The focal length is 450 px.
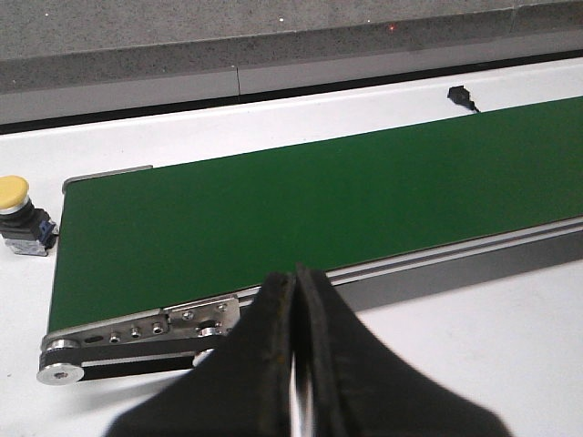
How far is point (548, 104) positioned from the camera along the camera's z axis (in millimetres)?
478

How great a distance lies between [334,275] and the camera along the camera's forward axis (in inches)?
13.43

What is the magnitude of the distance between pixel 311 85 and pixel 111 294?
0.41m

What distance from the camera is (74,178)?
40.8cm

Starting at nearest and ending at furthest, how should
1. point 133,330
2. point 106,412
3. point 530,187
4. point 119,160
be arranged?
point 133,330, point 106,412, point 530,187, point 119,160

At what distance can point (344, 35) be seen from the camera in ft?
1.85

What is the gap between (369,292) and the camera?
37.6 cm

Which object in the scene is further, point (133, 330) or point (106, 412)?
point (106, 412)

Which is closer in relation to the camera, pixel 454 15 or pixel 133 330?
pixel 133 330

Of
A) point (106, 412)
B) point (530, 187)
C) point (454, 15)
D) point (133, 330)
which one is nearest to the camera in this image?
point (133, 330)

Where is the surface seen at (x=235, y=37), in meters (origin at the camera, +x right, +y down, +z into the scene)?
(-0.068, -0.193, 0.539)

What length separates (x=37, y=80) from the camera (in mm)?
529

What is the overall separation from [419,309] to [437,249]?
0.220 feet

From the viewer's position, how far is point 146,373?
1.070 feet

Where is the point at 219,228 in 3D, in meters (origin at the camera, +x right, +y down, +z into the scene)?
(-0.060, 0.024, 0.368)

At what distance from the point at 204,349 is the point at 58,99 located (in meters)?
0.40

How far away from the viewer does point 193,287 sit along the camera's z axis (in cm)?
32.9

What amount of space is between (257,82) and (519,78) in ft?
1.23

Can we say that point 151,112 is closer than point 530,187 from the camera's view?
No

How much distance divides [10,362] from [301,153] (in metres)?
0.30

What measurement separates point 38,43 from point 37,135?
0.11 m

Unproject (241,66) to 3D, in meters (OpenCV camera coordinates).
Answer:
(-0.064, -0.168, 0.572)

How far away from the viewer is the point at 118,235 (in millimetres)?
363
